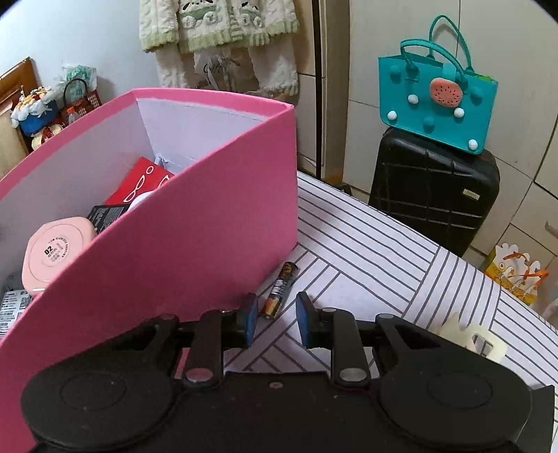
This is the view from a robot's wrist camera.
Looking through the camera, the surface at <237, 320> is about 3.8 inches away.
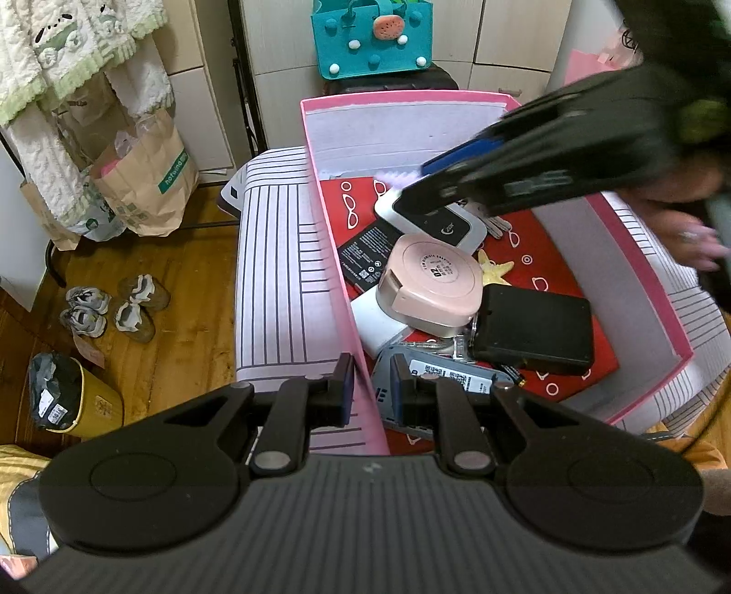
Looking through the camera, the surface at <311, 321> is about 10.5 inches away.
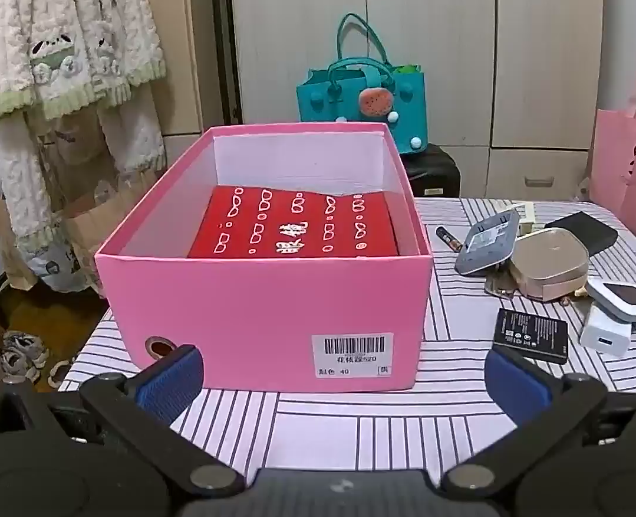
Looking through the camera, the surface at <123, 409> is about 3.0 inches away.
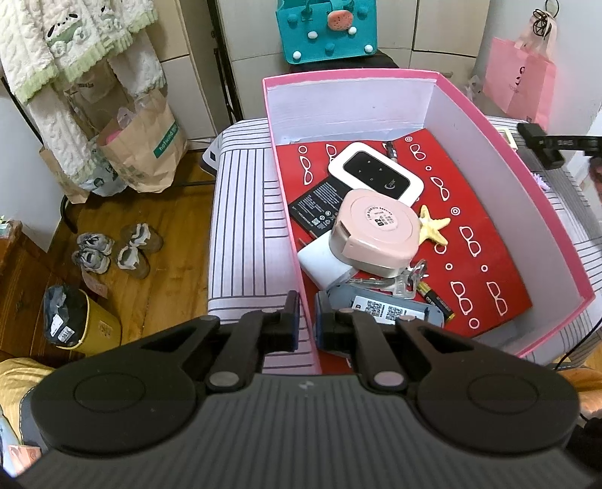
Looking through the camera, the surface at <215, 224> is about 11.5 inches away.
